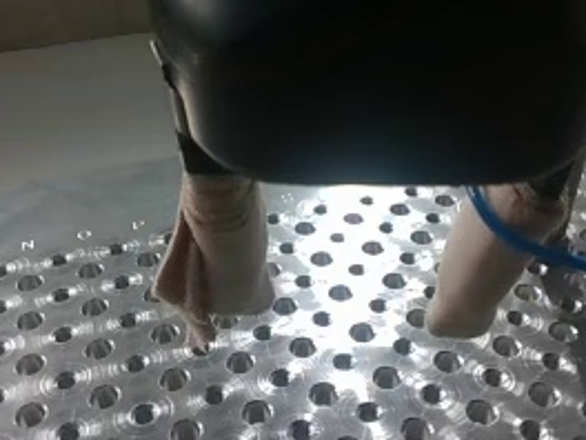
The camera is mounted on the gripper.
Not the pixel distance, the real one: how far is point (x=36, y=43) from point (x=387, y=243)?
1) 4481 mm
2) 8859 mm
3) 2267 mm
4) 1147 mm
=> 3
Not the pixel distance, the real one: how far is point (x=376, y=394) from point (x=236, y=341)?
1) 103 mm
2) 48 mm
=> 2
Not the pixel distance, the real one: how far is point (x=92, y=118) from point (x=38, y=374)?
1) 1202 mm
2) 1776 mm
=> 2
